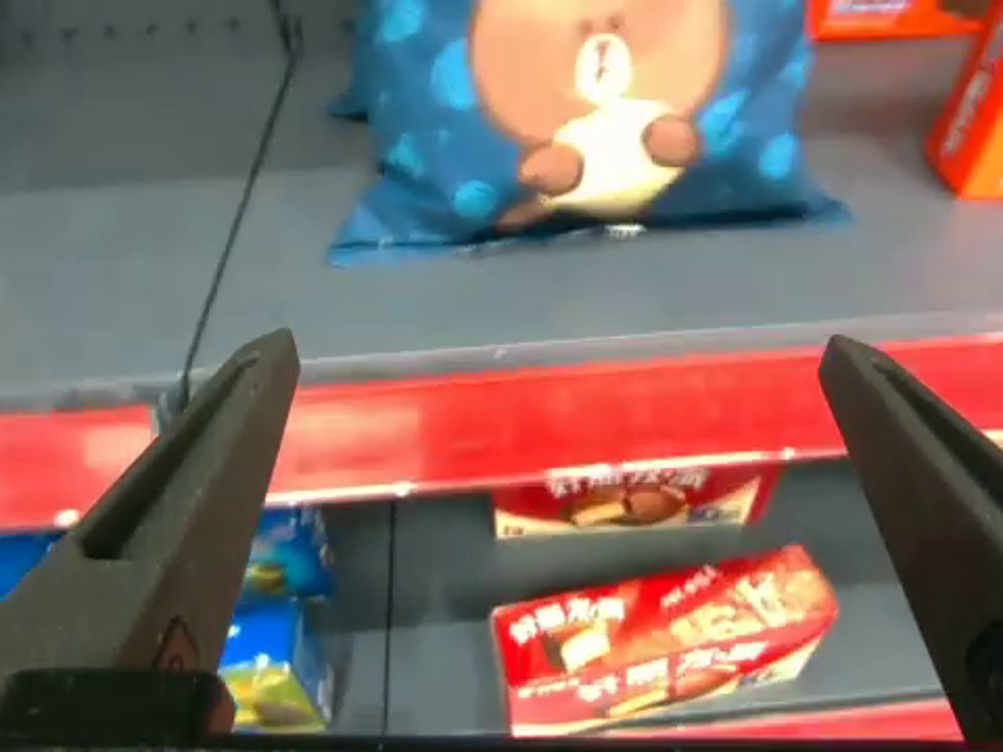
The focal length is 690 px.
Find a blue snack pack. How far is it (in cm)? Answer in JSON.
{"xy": [575, 113], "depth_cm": 23.1}
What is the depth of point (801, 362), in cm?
23.5
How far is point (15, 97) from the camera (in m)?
0.402
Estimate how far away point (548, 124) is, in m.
0.233
